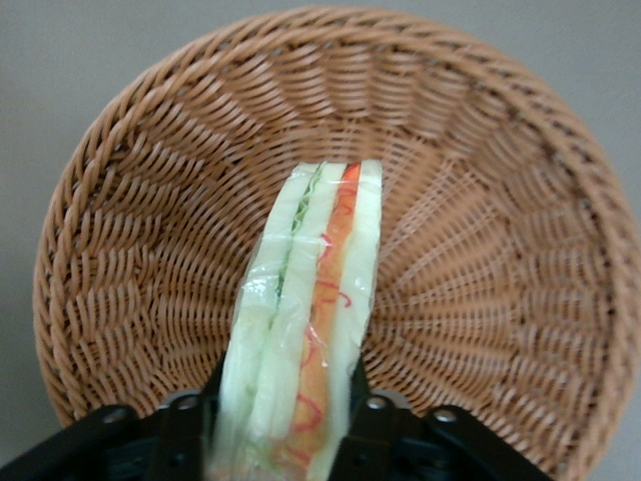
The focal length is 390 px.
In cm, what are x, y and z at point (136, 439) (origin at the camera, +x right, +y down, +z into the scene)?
(-5.2, 5.4, 10.7)

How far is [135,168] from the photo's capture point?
194mm

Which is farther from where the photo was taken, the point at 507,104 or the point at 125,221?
the point at 125,221

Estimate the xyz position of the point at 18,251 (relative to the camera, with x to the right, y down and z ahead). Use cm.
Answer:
(-19.2, 0.3, 24.4)

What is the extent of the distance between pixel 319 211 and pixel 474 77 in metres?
0.089

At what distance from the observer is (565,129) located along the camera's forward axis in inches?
6.58

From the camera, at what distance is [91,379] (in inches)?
8.07

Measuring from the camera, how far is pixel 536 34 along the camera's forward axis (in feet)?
0.687

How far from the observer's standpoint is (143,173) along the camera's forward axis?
0.652 feet

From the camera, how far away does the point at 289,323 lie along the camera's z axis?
0.450 feet

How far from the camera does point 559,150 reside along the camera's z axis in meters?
0.171

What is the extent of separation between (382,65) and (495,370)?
0.594 feet

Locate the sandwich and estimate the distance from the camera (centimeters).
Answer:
(305,321), 13.8 centimeters

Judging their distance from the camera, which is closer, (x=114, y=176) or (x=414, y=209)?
(x=114, y=176)

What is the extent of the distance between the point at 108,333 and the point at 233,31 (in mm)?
168

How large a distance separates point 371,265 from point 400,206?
7.2 centimetres

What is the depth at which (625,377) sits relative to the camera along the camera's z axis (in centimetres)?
18.2

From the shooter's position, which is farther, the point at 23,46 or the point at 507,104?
the point at 23,46
